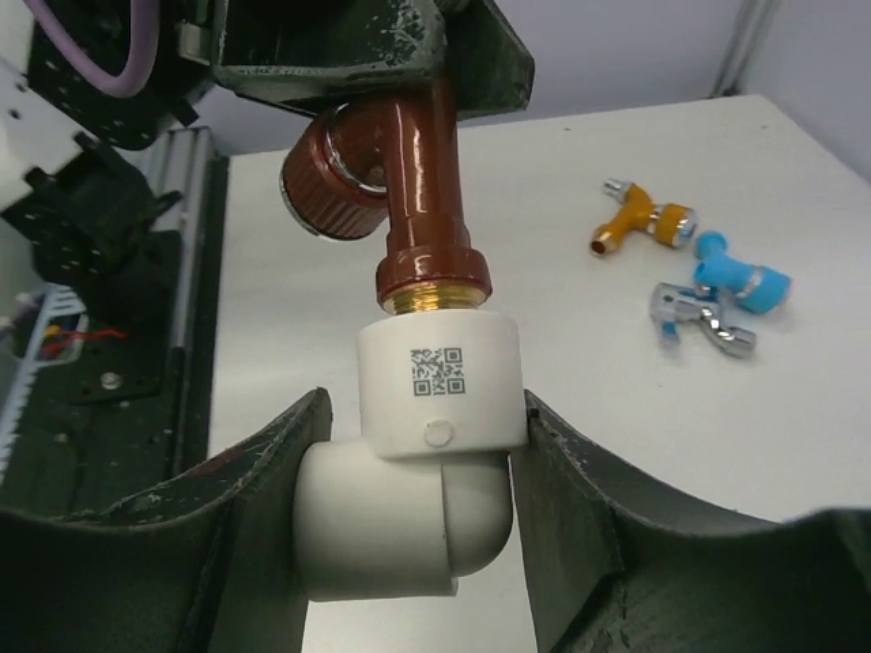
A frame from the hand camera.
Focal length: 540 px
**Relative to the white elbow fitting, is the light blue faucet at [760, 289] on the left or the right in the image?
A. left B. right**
B

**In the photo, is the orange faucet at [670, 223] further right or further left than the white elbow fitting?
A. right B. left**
A

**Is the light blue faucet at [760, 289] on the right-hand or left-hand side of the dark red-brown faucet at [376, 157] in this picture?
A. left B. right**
B

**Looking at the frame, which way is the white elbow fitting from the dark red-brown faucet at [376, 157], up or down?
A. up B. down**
B

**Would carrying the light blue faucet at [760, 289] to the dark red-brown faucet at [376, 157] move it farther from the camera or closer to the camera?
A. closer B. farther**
A

